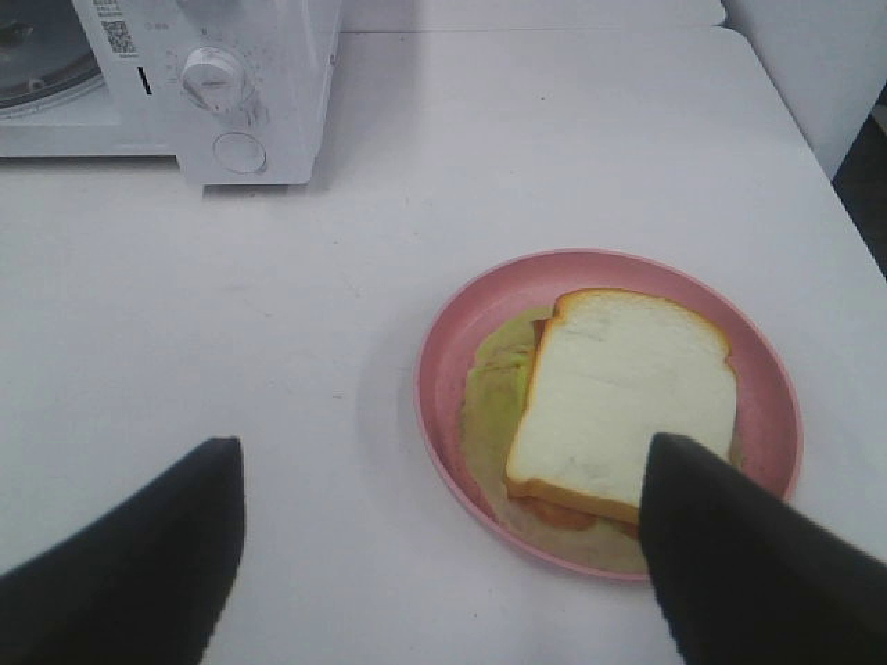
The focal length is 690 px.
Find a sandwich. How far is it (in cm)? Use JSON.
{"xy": [625, 395], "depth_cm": 35.8}
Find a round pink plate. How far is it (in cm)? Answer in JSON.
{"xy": [446, 348], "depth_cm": 41.8}
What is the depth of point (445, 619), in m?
0.336
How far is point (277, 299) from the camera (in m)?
0.465
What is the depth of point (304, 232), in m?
0.506
